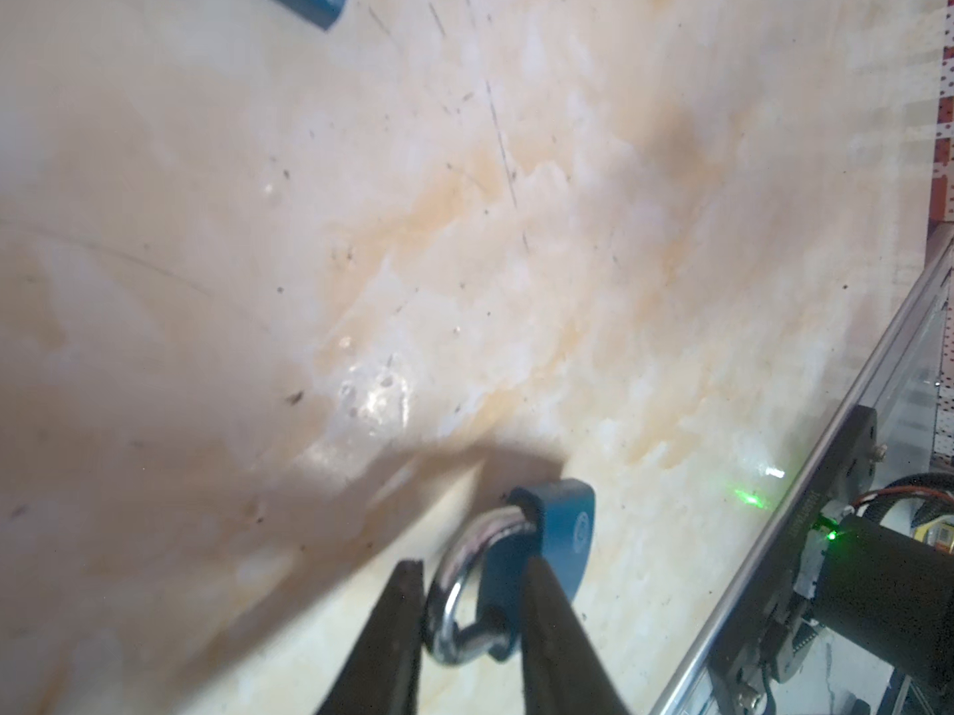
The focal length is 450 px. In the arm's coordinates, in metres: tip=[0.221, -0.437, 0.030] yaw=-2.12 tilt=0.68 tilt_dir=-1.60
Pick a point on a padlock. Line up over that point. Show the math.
Padlock: pixel (545, 525)
Where the gripper would land: (468, 591)
Offset right in the image ≈ 0.024 m
Offset up in the image ≈ 0.005 m
Image right, in the arm's axes = (cos(yaw), sin(yaw)) = (cos(-2.12), sin(-2.12)) = (-0.522, -0.853)
Image up, in the arm's axes = (-sin(yaw), cos(yaw)) = (0.853, -0.522)
Move = offset right × image right + offset up × image up = 0.024 × (-0.522, -0.853) + 0.005 × (0.853, -0.522) = (-0.008, -0.023) m
Goal = tip + move = (0.221, -0.437) + (-0.008, -0.023) = (0.213, -0.460) m
Length of the move = √((-0.008)² + (-0.023)²) = 0.024 m
Lined up before moving (within 0.02 m)? 0.024 ≥ 0.02, so no
